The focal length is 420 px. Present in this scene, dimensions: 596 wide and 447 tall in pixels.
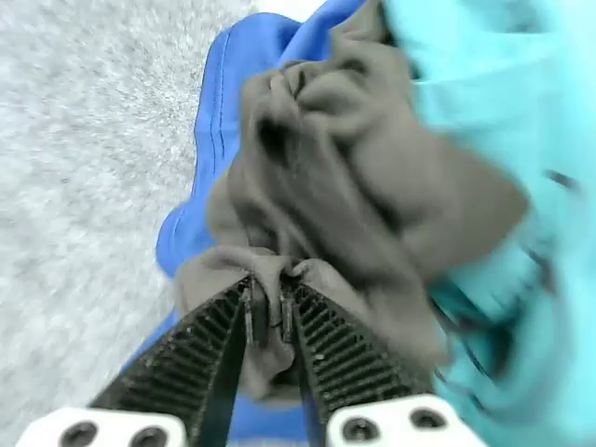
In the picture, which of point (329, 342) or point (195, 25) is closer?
point (329, 342)

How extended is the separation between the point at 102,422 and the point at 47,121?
25.3 cm

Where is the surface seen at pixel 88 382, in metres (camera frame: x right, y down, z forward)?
(-0.119, 0.099, 0.257)

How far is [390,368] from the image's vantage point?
0.289 feet

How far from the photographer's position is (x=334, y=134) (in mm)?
138

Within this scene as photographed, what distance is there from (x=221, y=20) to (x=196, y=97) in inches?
2.13

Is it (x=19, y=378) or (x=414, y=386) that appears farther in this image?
(x=19, y=378)

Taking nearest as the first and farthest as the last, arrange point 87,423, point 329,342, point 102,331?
point 87,423
point 329,342
point 102,331

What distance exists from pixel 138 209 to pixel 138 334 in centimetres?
7.6

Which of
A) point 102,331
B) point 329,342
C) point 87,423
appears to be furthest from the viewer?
point 102,331

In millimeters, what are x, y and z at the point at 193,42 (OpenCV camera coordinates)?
(-61, -116, 279)

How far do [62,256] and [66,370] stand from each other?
0.226ft

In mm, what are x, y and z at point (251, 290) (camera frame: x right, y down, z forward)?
(-10, 20, 120)

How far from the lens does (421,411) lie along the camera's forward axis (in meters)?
0.075

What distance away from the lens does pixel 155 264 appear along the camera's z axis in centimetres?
26.3

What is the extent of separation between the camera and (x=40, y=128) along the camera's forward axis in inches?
10.66

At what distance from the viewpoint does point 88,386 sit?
0.257 metres

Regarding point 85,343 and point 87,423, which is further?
point 85,343

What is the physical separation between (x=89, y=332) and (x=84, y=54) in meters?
0.177

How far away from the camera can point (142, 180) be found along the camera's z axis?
0.875ft

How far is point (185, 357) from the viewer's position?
9.2 cm

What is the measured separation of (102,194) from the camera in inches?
10.47

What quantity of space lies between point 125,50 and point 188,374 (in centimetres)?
25.0
